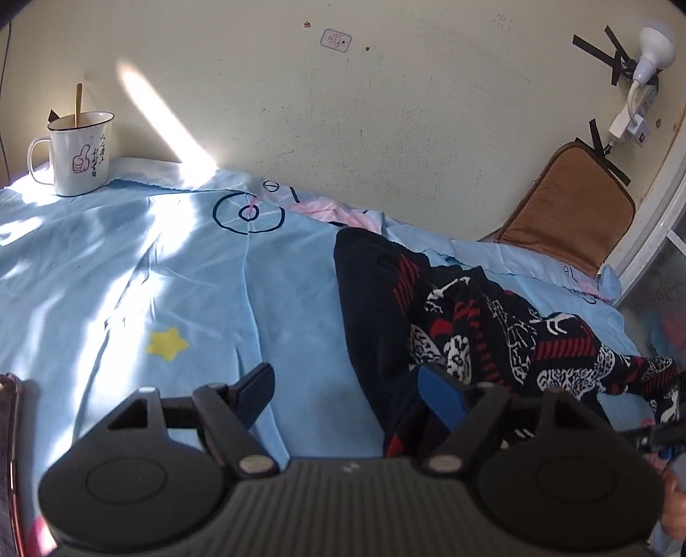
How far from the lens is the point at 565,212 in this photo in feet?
1.539

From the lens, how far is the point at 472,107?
35.8 centimetres

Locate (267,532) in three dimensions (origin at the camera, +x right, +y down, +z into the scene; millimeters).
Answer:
(-14, 40, 41)

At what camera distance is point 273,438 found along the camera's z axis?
0.164 m

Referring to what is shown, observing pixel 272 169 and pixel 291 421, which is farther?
pixel 272 169

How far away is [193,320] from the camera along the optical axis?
7.96 inches

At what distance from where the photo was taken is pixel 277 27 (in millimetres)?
260

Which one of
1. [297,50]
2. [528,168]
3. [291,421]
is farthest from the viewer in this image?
[528,168]

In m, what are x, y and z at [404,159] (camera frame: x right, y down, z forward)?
(0.073, -0.184, 0.406)

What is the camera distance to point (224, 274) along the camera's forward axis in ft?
0.803

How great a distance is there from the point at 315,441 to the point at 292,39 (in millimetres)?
394

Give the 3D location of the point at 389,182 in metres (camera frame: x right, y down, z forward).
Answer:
(0.055, -0.157, 0.427)

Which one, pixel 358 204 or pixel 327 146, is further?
pixel 358 204

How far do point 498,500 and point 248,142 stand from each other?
41.8cm

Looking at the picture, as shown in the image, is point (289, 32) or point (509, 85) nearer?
point (289, 32)

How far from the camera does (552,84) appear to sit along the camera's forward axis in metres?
0.327

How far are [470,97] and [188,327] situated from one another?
42.1cm

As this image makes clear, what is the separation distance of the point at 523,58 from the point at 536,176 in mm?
204

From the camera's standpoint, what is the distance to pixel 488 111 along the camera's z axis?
14.24 inches

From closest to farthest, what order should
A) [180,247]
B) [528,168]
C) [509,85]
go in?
[180,247] → [509,85] → [528,168]

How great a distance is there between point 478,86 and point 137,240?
0.438m

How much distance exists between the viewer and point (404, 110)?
35.7cm

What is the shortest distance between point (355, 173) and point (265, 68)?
186 millimetres
